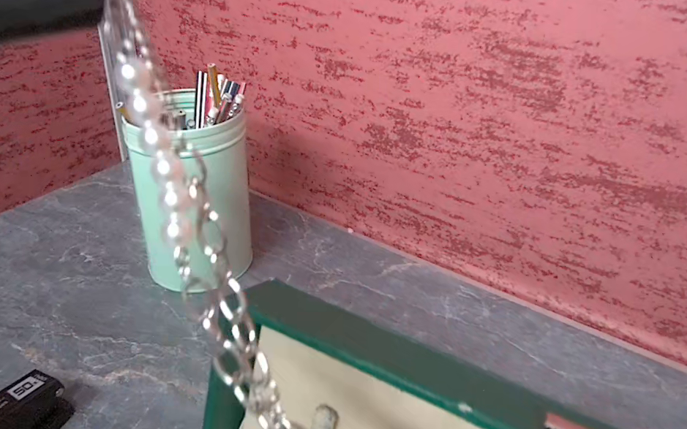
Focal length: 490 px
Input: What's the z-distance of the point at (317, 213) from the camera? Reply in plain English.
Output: The depth of the point at (317, 213) is 635 millimeters.
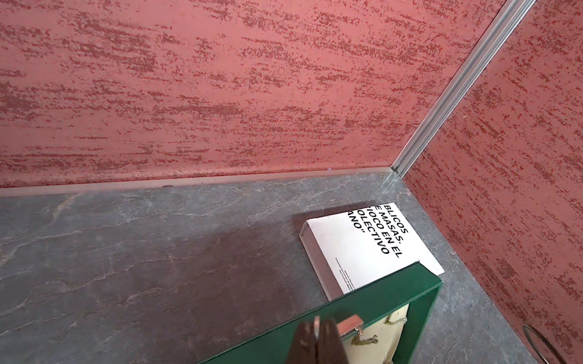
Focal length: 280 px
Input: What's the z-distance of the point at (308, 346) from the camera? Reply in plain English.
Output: The depth of the point at (308, 346) is 80 millimeters.
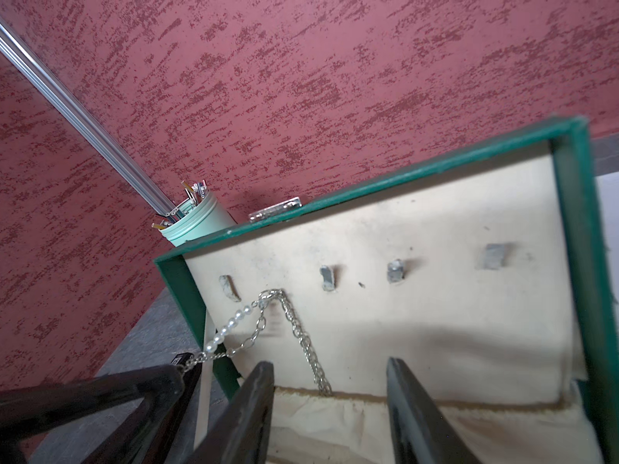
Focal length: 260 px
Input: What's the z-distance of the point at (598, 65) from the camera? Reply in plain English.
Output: The depth of the point at (598, 65) is 299 millimeters.
